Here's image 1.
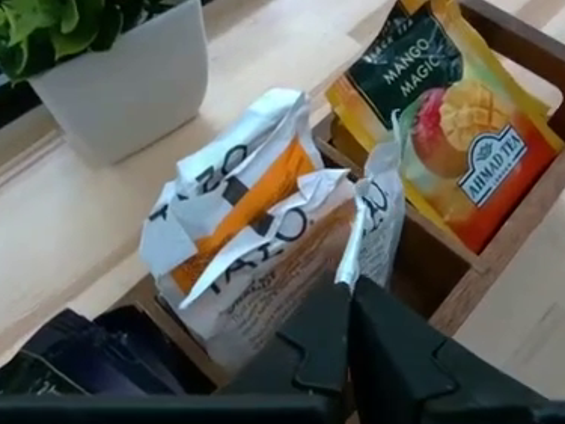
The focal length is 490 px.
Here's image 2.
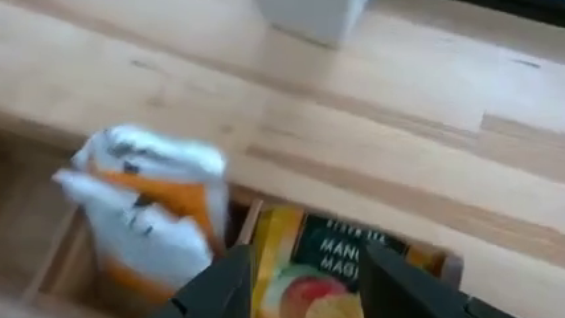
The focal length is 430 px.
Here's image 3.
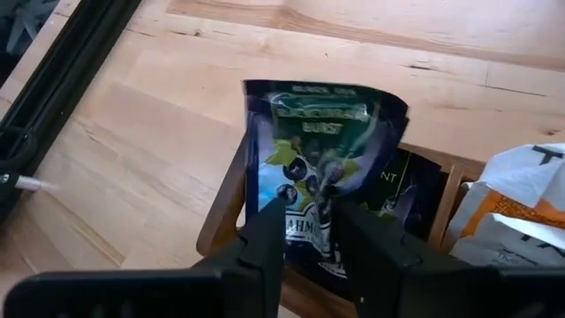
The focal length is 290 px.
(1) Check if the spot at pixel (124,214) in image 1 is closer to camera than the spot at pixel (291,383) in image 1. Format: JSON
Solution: {"result": false}
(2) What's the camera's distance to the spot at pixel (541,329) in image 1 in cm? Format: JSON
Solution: {"result_cm": 18.6}
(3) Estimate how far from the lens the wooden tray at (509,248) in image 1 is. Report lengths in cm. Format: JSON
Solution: {"result_cm": 15.3}
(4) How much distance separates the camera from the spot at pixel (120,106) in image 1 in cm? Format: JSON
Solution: {"result_cm": 19.3}
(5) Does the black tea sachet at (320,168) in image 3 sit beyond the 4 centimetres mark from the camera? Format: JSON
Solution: {"result": true}
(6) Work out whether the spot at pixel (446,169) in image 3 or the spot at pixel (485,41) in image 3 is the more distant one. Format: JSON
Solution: {"result": "spot at pixel (485,41) in image 3"}
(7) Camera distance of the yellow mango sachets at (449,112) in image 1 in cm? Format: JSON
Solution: {"result_cm": 16.6}
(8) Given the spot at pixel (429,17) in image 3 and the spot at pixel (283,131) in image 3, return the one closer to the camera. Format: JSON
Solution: {"result": "spot at pixel (283,131) in image 3"}
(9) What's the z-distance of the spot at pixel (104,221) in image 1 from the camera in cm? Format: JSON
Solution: {"result_cm": 21.3}
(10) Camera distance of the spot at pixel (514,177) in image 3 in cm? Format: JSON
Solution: {"result_cm": 7.6}
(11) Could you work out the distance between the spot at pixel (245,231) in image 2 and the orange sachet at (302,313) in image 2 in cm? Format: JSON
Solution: {"result_cm": 4.0}
